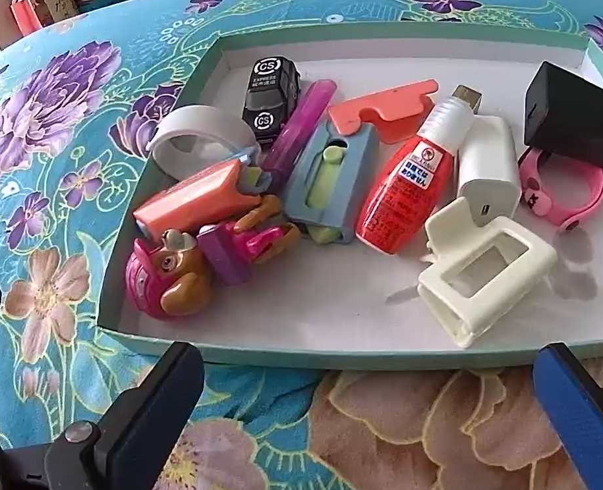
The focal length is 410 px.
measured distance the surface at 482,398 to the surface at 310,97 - 0.182 m
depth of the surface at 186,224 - 0.183 m
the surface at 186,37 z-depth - 0.339 m
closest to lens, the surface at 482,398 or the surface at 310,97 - the surface at 482,398
